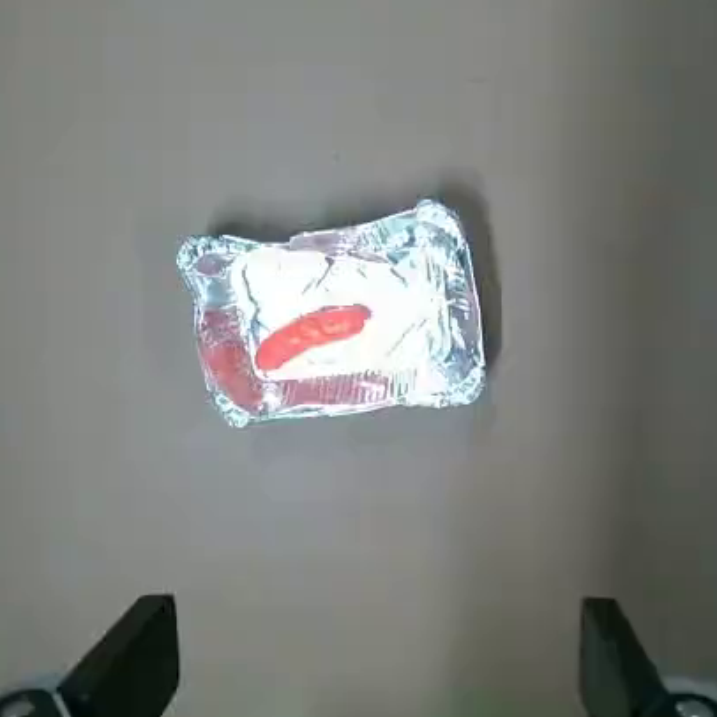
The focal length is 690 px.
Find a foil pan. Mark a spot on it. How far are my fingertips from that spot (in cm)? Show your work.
Where the fingertips would meet: at (383, 608), depth ≈ 15.6 cm
Foil pan: at (447, 262), depth ≈ 53.4 cm
Forward = object depth - fingertip depth = 53.4 - 15.6 = 37.8 cm
Right of the fingertips ≈ 3.0 cm
Down from the fingertips ≈ -14.7 cm
Total distance = sqrt(forward^2 + right^2 + down^2) = sqrt(37.8^2 + 3.0^2 + (-14.7)^2) = 40.7 cm
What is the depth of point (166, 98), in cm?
53.9
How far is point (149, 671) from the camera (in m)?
0.127
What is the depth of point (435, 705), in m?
0.668
